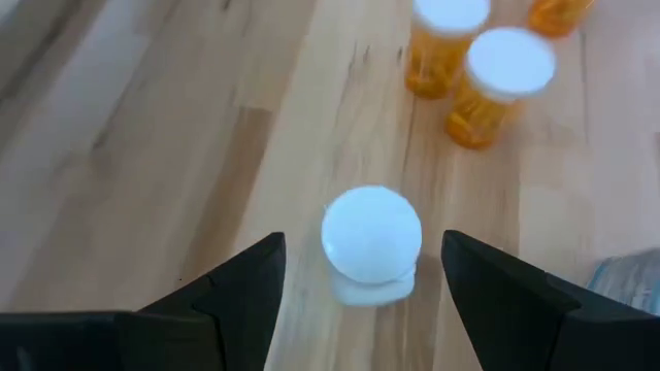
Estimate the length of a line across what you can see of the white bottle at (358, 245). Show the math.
Actual span: about 3.7 cm
Edges: (322, 245), (420, 245)
Apparent span = 420 - 322 = 98 px
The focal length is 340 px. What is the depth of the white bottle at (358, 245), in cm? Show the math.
Distance from the camera = focal length * actual span / apparent span = 340 * 3.7 / 98 = 12.8 cm
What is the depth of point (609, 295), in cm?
16.8
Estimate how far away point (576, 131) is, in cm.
23.3
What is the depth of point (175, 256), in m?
0.216
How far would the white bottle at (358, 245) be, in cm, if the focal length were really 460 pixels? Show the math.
Distance from the camera = focal length * actual span / apparent span = 460 * 3.7 / 98 = 17.4 cm
